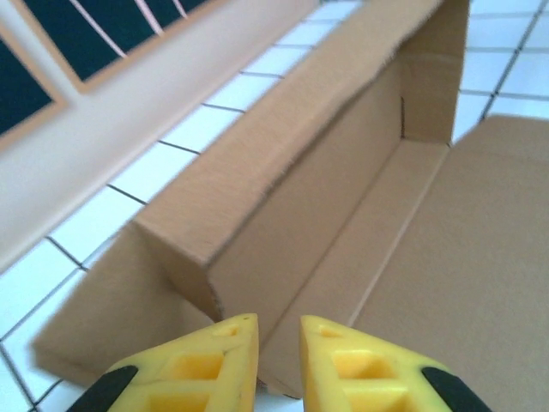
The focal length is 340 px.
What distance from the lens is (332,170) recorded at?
0.860ft

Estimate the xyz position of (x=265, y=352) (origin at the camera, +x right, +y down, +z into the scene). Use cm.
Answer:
(-0.5, 10.6, 25.0)

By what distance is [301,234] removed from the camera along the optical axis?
0.824ft

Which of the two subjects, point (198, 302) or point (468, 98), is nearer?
point (198, 302)

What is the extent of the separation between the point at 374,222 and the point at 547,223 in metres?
0.127

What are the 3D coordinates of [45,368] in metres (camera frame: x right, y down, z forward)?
(-0.082, 0.058, 0.121)

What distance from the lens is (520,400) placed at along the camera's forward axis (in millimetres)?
189

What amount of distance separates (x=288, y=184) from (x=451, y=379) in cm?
16.8

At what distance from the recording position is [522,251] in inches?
9.66

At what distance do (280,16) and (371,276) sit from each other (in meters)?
0.616

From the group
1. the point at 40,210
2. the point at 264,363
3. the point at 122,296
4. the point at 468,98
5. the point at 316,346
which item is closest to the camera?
the point at 316,346

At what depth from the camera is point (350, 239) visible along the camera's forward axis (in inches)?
11.67

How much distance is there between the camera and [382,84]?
0.285 metres

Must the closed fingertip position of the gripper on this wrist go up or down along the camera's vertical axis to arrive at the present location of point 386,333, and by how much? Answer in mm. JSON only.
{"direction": "down", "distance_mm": 53}

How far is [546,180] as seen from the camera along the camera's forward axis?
0.278 metres

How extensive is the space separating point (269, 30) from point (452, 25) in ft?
1.617

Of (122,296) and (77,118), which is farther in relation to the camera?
(77,118)

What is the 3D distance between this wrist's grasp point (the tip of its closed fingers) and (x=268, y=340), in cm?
17.3

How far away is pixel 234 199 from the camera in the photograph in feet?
0.447

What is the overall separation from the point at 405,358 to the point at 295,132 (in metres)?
0.111

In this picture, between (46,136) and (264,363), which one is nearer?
(264,363)

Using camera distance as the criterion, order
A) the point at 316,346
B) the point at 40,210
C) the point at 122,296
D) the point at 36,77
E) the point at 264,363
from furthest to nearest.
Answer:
the point at 40,210
the point at 36,77
the point at 264,363
the point at 122,296
the point at 316,346

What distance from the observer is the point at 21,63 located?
396 millimetres

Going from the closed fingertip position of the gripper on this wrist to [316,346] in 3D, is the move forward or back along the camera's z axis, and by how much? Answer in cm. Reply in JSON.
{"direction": "back", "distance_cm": 2.1}

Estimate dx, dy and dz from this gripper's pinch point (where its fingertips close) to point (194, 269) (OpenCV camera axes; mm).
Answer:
(-31, -11, 34)

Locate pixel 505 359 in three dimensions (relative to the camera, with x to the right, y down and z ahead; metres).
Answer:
(0.141, 0.092, 0.204)
